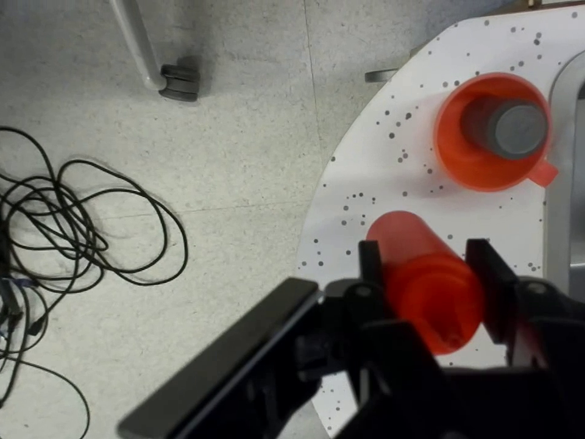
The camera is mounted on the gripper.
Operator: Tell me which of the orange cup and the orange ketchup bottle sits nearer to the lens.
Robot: orange ketchup bottle
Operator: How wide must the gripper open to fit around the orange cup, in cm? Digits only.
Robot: 5.3
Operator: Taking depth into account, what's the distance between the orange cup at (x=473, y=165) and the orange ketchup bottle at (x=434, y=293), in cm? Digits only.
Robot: 10.6
